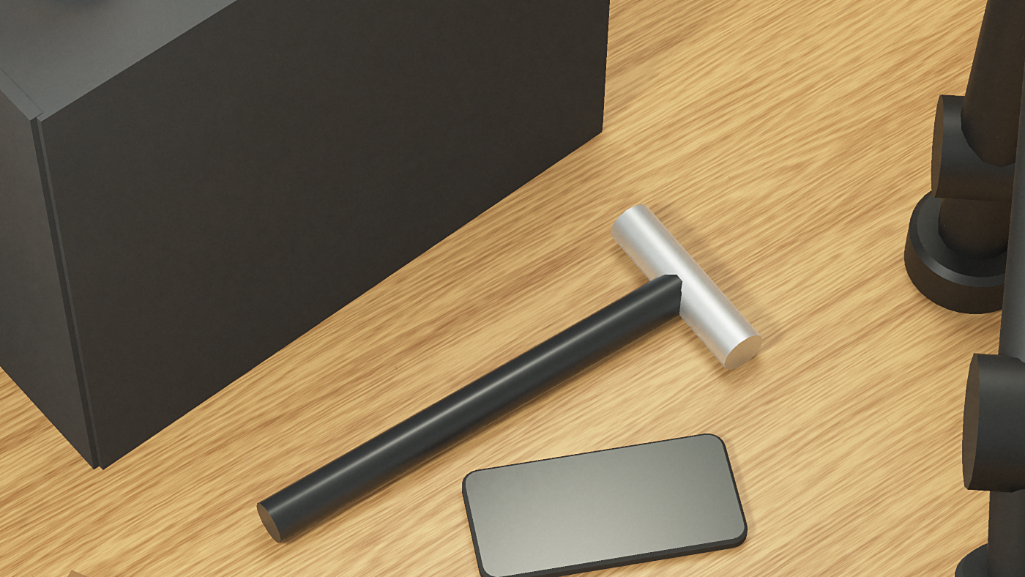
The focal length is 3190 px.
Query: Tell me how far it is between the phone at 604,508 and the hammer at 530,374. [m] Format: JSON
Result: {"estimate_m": 0.09}
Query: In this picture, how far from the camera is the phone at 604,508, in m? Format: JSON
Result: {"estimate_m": 1.74}
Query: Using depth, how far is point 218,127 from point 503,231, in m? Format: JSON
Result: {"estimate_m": 0.29}
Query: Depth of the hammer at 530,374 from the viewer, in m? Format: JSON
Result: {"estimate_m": 1.77}
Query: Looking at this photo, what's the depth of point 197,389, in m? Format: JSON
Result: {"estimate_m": 1.77}
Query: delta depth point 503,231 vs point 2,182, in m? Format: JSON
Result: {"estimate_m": 0.26}
